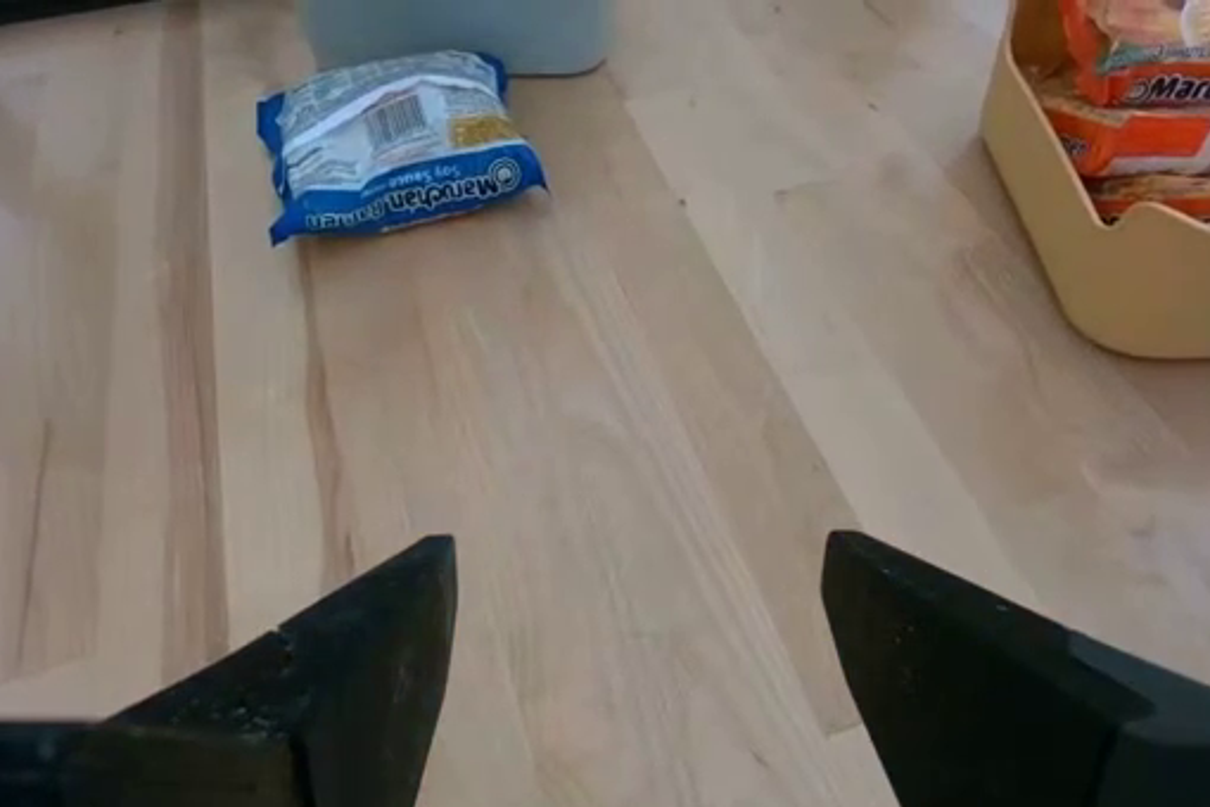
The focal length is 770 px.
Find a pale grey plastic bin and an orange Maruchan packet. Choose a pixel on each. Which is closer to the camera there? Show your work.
Pale grey plastic bin: at (546, 36), depth ≈ 43.3 cm
Orange Maruchan packet: at (1163, 51), depth ≈ 29.8 cm
Depths: 29.8 < 43.3
Answer: orange Maruchan packet
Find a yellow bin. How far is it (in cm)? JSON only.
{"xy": [1180, 288], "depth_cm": 28.2}
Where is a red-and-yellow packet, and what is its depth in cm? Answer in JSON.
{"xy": [1121, 141], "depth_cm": 30.4}
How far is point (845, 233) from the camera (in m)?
0.37
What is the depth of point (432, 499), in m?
0.30
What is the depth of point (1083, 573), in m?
0.27
